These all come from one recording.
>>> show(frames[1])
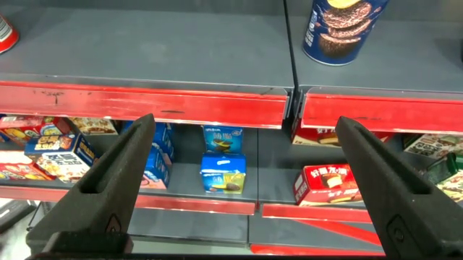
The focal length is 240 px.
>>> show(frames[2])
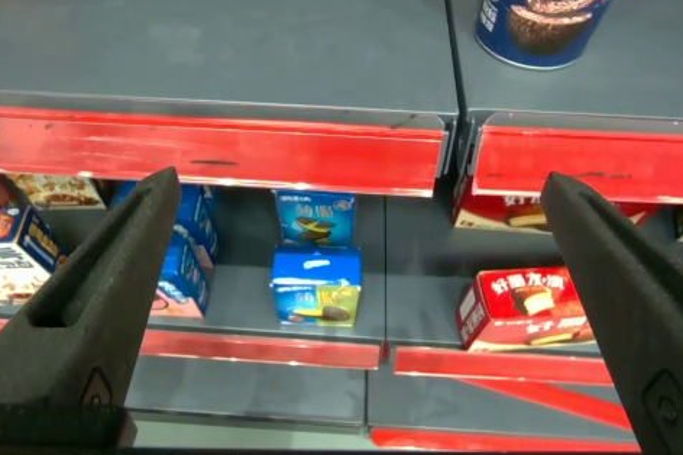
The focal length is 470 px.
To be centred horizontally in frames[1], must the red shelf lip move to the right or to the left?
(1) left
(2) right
(1) left
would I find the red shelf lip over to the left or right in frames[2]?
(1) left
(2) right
(1) left
